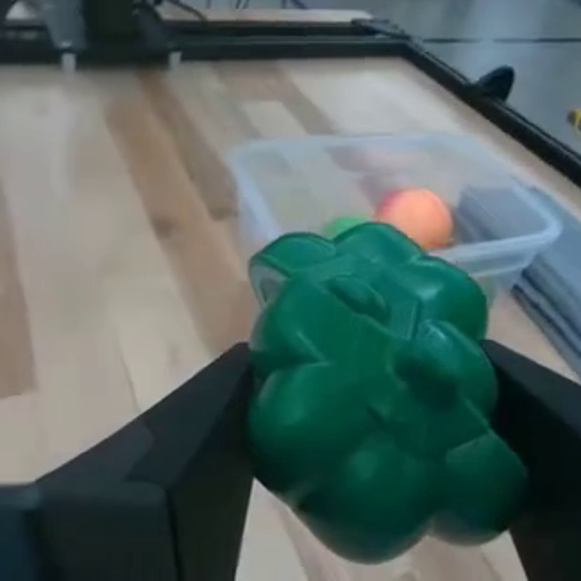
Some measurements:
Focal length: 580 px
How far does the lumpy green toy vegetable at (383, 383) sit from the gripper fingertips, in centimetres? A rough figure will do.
3 centimetres

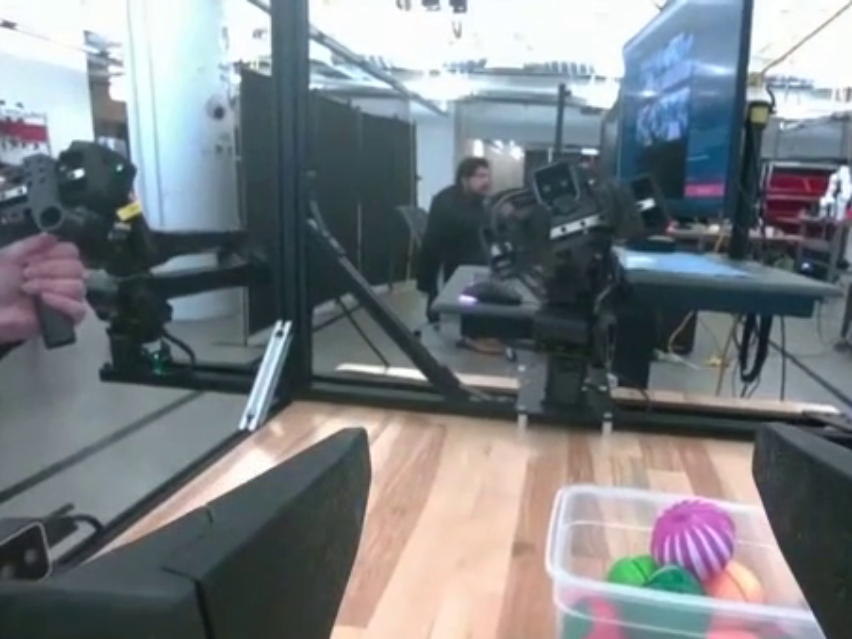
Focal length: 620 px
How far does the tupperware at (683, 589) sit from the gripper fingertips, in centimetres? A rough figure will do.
29 centimetres

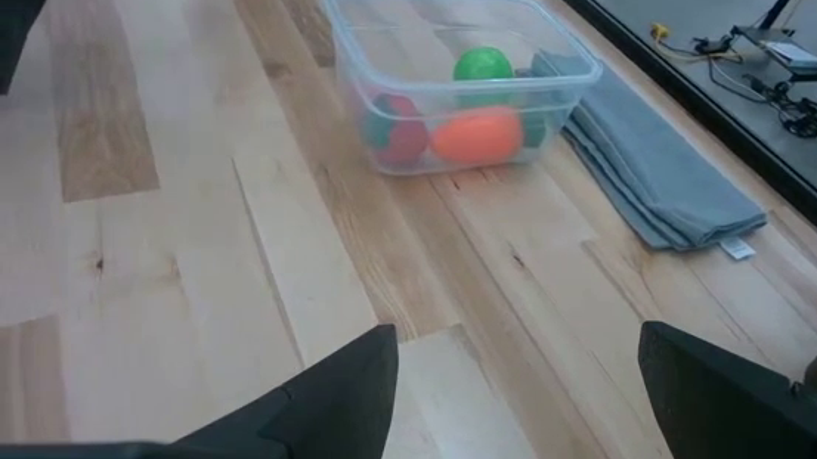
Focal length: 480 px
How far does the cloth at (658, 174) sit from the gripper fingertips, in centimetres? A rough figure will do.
33 centimetres

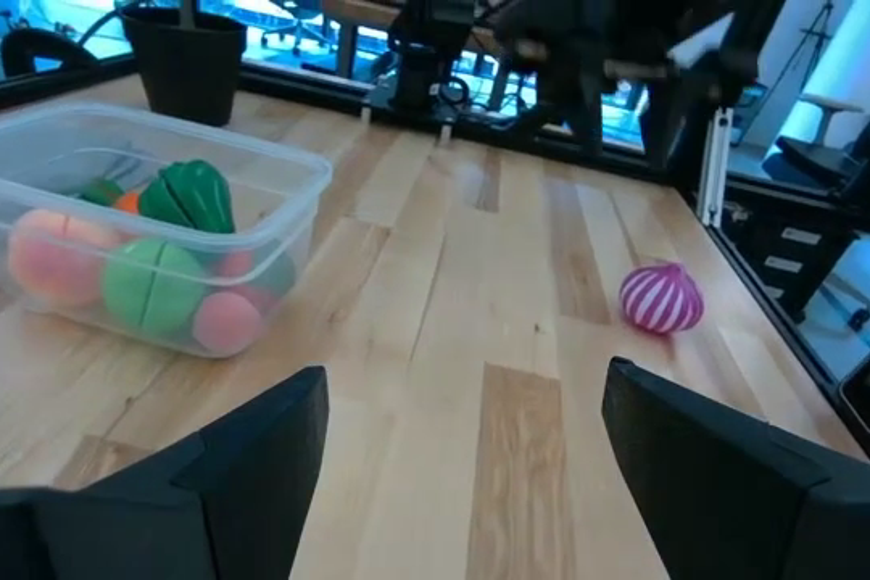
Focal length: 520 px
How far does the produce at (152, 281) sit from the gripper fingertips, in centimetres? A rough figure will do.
19 centimetres

